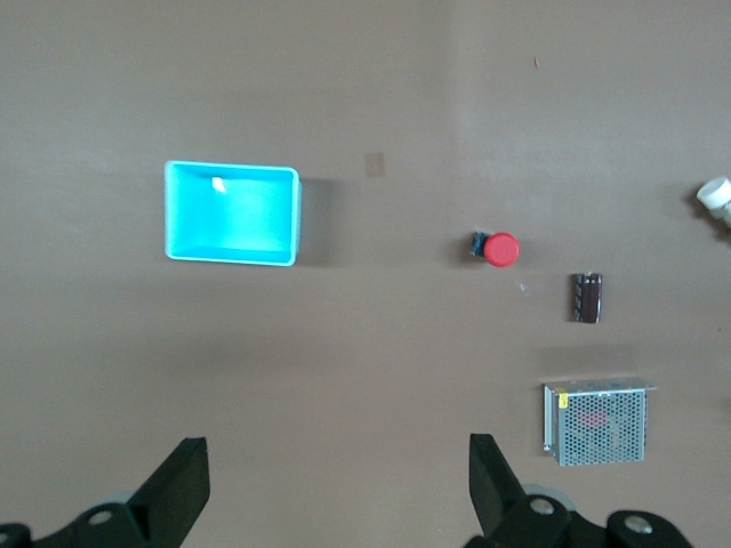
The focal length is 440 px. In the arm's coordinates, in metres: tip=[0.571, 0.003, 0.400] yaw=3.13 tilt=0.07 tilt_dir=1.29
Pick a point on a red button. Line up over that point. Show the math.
Red button: pixel (500, 248)
Spot straight below the gripper: (366, 279)
Offset right in the image ≈ 0.149 m
Offset up in the image ≈ 0.045 m
Image right, in the arm's axes = (cos(yaw), sin(yaw)) = (cos(3.13), sin(3.13)) = (-1.000, 0.012)
Image up, in the arm's axes = (-sin(yaw), cos(yaw)) = (-0.012, -1.000)
Move = offset right · image right + offset up · image up = 0.149 · (-1.000, 0.012) + 0.045 · (-0.012, -1.000) = (-0.150, -0.043) m
Goal = tip + move = (0.571, 0.003) + (-0.150, -0.043) = (0.421, -0.040) m
Length of the move = √((-0.150)² + (-0.043)²) = 0.156 m
Lined up to begin with (within 0.02 m)? 0.156 ≥ 0.02, so no
